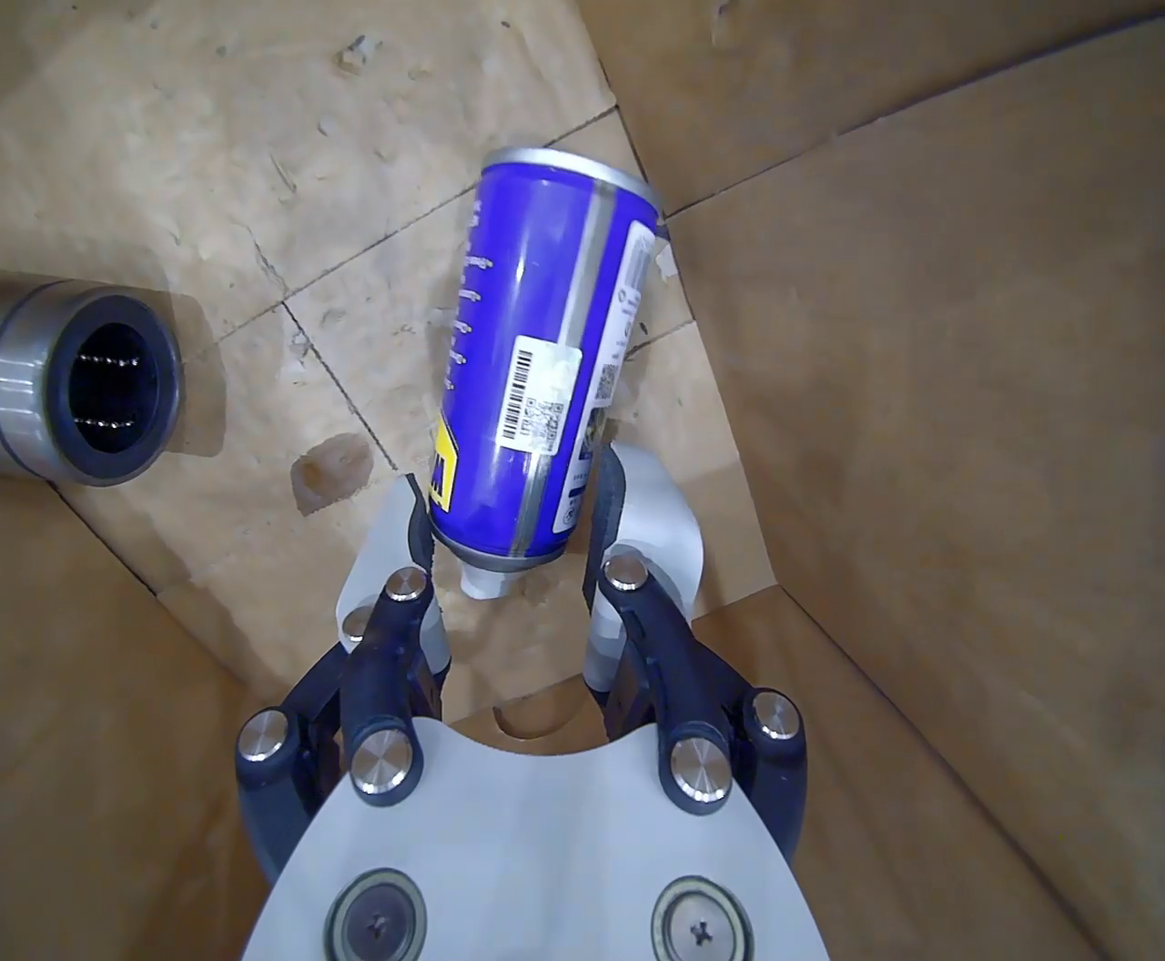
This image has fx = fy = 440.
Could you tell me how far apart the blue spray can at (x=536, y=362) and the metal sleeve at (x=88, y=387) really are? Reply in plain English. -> The actual distance between the blue spray can at (x=536, y=362) and the metal sleeve at (x=88, y=387) is close to 4.8 inches.
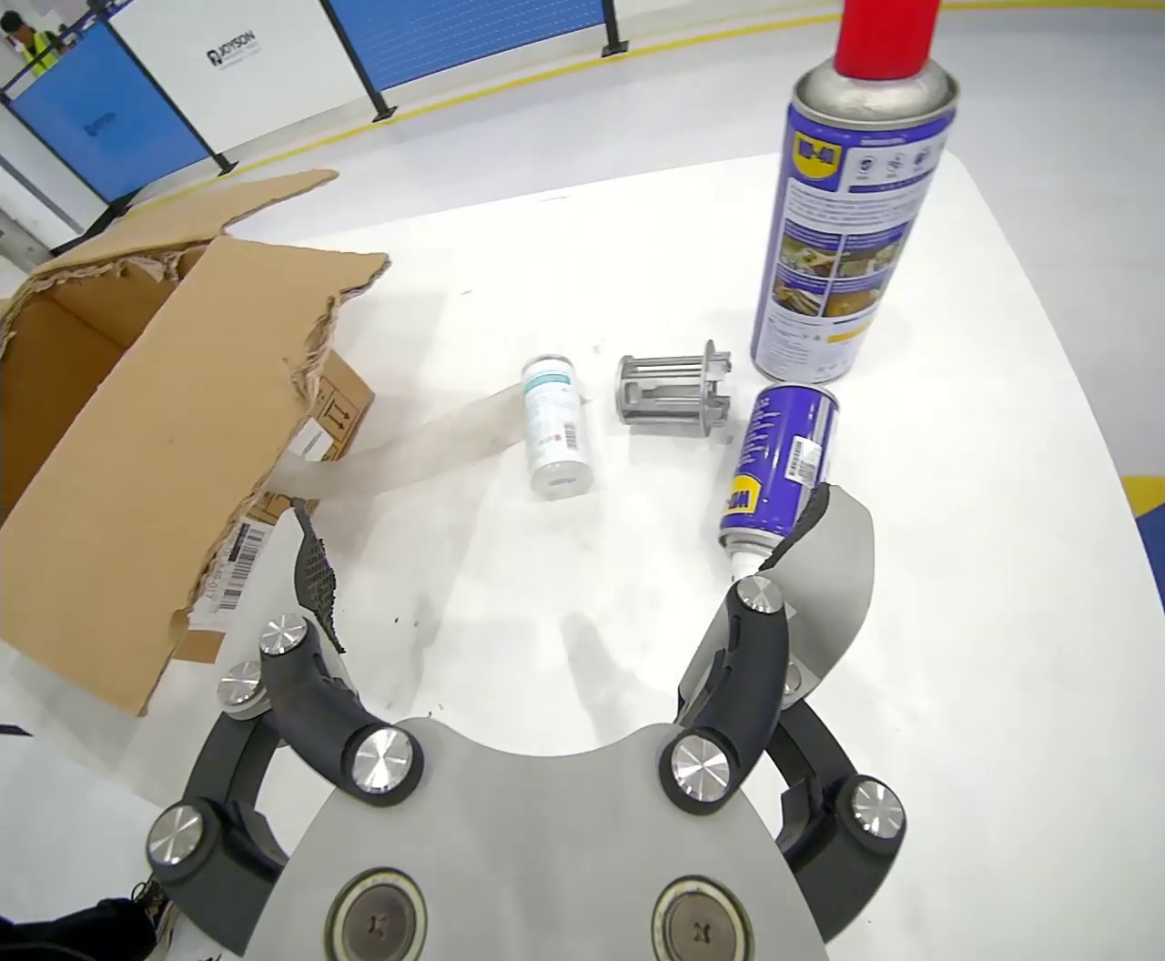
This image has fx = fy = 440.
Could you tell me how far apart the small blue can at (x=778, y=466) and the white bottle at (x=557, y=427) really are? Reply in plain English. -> The actual distance between the small blue can at (x=778, y=466) and the white bottle at (x=557, y=427) is close to 5.2 inches.
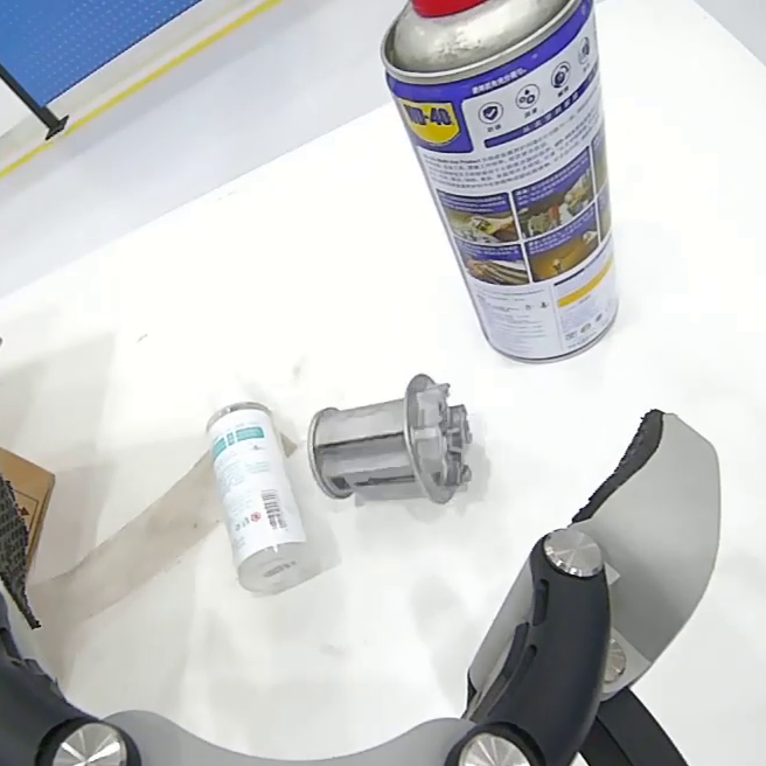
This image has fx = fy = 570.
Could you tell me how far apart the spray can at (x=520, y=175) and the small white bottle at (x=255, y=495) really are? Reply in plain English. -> The actual distance between the spray can at (x=520, y=175) and the small white bottle at (x=255, y=495) is close to 7.1 inches.
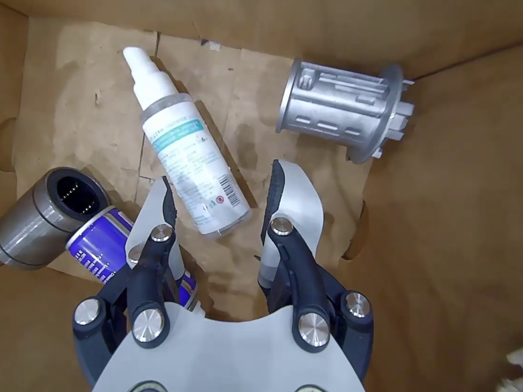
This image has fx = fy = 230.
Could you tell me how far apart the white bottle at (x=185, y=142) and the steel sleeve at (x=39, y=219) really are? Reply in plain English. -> The actual distance between the white bottle at (x=185, y=142) and the steel sleeve at (x=39, y=219) is close to 4.1 inches.
